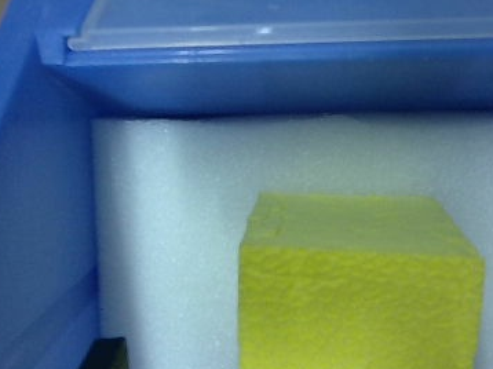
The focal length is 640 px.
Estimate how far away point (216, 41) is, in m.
0.178
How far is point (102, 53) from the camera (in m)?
0.181
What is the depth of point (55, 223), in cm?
19.5
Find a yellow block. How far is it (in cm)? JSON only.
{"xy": [362, 287], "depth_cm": 15.6}
